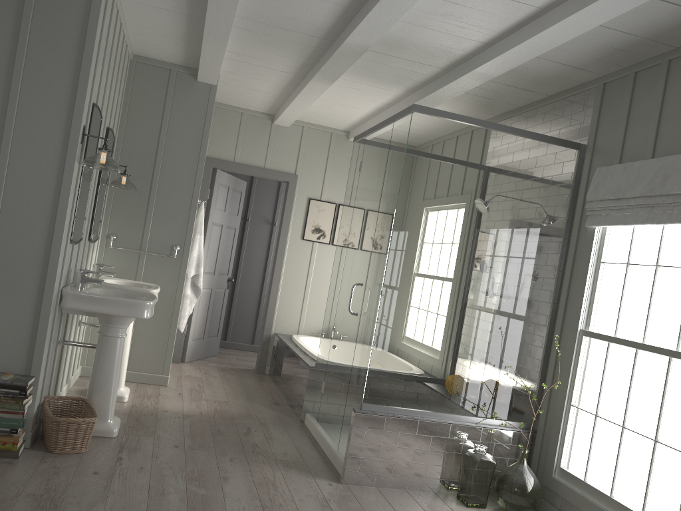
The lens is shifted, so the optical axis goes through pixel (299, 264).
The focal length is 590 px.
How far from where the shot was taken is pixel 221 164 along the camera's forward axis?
20.3ft

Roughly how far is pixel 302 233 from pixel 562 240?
3097mm

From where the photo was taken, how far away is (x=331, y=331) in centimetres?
452

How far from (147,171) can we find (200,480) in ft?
9.20

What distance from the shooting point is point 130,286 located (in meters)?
4.33

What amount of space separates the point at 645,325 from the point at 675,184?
757 millimetres

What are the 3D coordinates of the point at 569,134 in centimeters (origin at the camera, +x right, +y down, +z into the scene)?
(184, -88, 400)

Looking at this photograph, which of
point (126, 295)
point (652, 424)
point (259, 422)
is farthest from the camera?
point (259, 422)

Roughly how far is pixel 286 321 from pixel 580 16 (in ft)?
14.1

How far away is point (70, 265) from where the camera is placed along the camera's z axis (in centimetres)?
370

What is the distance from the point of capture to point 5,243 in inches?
128

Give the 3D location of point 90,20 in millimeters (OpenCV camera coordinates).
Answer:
(-1163, -1356, 3271)

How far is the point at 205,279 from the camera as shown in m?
6.40

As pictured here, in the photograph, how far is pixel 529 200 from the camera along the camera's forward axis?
12.4 feet

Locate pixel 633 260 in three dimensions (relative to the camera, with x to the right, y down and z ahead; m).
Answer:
(1.89, -0.02, 3.33)

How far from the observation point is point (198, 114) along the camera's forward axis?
203 inches

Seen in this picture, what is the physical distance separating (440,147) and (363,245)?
0.86 m

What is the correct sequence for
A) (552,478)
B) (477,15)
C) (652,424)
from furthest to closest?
1. (552,478)
2. (477,15)
3. (652,424)

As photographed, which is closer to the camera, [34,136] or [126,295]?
[34,136]

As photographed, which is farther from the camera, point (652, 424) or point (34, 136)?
point (34, 136)

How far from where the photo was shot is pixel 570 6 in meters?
2.85

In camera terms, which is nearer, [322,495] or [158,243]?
[322,495]

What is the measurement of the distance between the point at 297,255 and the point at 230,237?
0.91m
